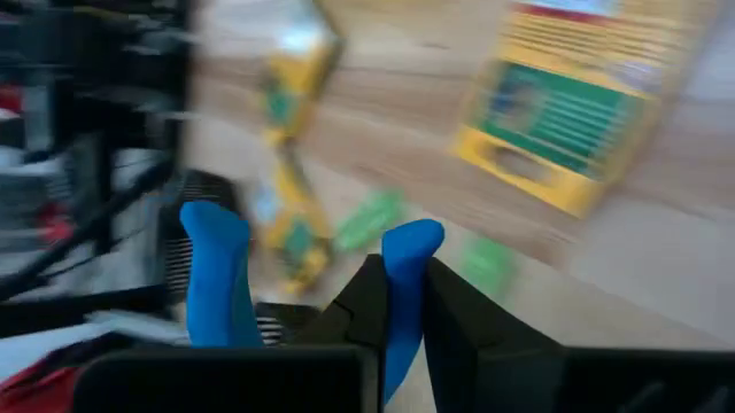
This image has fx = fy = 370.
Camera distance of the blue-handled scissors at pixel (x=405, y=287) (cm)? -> 9.2 cm
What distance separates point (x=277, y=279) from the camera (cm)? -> 36.5 cm
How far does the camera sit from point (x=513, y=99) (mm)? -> 173 mm
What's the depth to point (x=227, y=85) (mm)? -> 457 mm
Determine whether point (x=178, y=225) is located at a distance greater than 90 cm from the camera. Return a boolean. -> false
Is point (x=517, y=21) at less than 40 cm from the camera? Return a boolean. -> true
